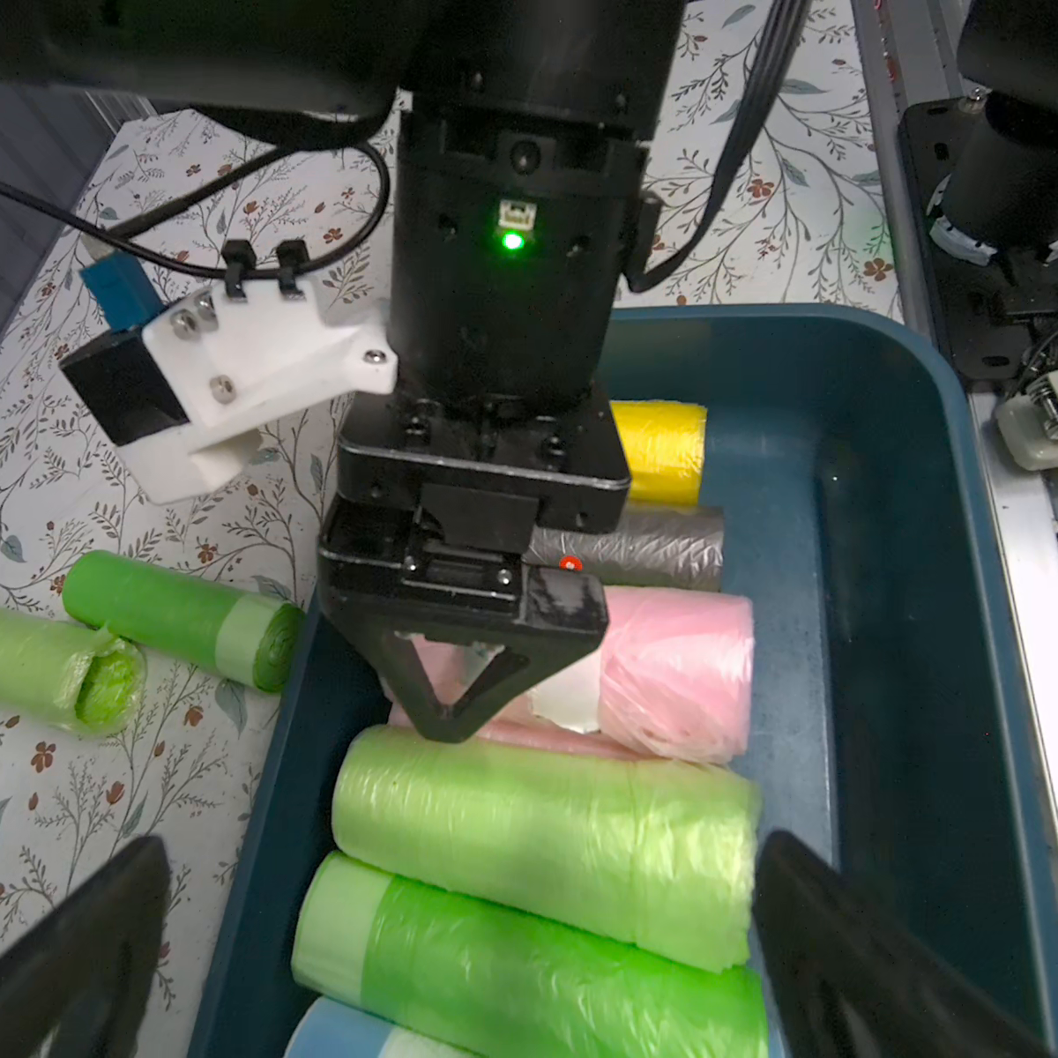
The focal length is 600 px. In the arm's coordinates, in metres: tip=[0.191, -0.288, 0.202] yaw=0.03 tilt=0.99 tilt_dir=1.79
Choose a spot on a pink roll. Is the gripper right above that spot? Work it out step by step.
Pink roll: pixel (659, 692)
Where the gripper would land: (548, 864)
Offset right in the image ≈ 0.040 m
Offset up in the image ≈ 0.046 m
Image right, in the arm's axes = (cos(yaw), sin(yaw)) = (cos(0.03), sin(0.03)) = (1.000, 0.030)
Image up, in the arm's axes = (-sin(yaw), cos(yaw)) = (-0.030, 1.000)
Move = offset right * image right + offset up * image up = 0.040 * (1.000, 0.030) + 0.046 * (-0.030, 1.000) = (0.039, 0.047) m
Target = tip + move = (0.191, -0.288) + (0.039, 0.047) = (0.230, -0.241) m
Distance to move = sqrt(0.039^2 + 0.047^2) = 0.061 m
Lined up (within 0.02 m)? 0.061 >= 0.02, so no
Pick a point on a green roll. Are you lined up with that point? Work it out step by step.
Green roll: pixel (618, 846)
Where the gripper would land: (548, 864)
Offset right in the image ≈ 0.021 m
Offset up in the image ≈ 0.004 m
Image right, in the arm's axes = (cos(yaw), sin(yaw)) = (cos(0.03), sin(0.03)) = (1.000, 0.030)
Image up, in the arm's axes = (-sin(yaw), cos(yaw)) = (-0.030, 1.000)
Move = offset right * image right + offset up * image up = 0.021 * (1.000, 0.030) + 0.004 * (-0.030, 1.000) = (0.021, 0.005) m
Target = tip + move = (0.191, -0.288) + (0.021, 0.005) = (0.212, -0.283) m
Distance to move = sqrt(0.021^2 + 0.005^2) = 0.022 m
Lined up (within 0.02 m)? 0.022 >= 0.02, so no
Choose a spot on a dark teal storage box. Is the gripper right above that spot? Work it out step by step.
Dark teal storage box: pixel (889, 758)
Where the gripper would land: (548, 864)
Offset right in the image ≈ 0.123 m
Offset up in the image ≈ 0.032 m
Image right, in the arm's axes = (cos(yaw), sin(yaw)) = (cos(0.03), sin(0.03)) = (1.000, 0.030)
Image up, in the arm's axes = (-sin(yaw), cos(yaw)) = (-0.030, 1.000)
Move = offset right * image right + offset up * image up = 0.123 * (1.000, 0.030) + 0.032 * (-0.030, 1.000) = (0.122, 0.036) m
Target = tip + move = (0.191, -0.288) + (0.122, 0.036) = (0.313, -0.252) m
Distance to move = sqrt(0.122^2 + 0.036^2) = 0.127 m
Lined up (within 0.02 m)? 0.127 >= 0.02, so no
